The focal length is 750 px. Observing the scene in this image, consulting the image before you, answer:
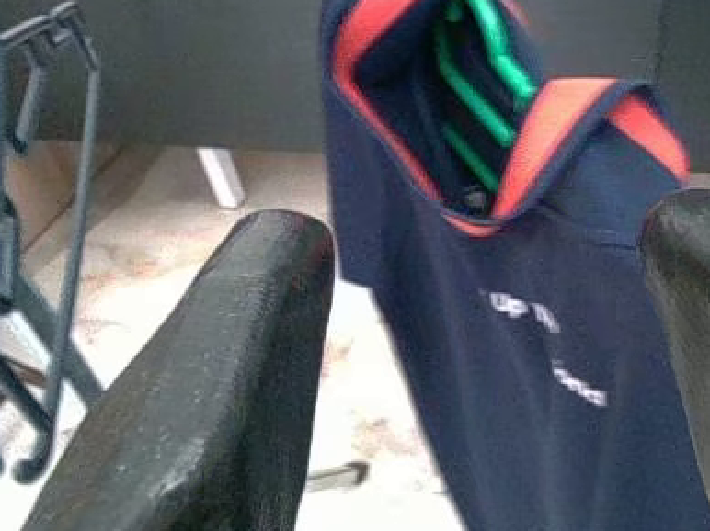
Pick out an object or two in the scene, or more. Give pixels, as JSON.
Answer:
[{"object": "dark hanger", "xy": [8, 239]}]

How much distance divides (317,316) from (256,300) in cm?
1.7

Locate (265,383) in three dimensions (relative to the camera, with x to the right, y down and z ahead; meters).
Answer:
(-0.008, 0.010, 0.068)

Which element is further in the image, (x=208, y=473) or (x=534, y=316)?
(x=534, y=316)

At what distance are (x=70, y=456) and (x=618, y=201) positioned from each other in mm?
172

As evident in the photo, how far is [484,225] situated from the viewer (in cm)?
23.3

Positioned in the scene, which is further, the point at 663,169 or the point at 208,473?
the point at 663,169

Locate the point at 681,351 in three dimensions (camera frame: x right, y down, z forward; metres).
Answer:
(0.041, 0.011, 0.089)

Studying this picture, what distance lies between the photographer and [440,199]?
0.268 meters

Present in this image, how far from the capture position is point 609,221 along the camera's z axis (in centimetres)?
20.2

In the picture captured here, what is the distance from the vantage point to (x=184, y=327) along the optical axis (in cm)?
7.3

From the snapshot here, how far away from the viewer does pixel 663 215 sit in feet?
0.302

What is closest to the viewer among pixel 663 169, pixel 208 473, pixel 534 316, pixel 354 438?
pixel 208 473

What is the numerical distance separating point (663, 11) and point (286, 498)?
839mm

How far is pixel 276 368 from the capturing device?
0.071 metres

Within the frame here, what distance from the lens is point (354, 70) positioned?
0.818 ft

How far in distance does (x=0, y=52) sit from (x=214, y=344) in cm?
42.1

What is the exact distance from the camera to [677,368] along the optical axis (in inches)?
3.62
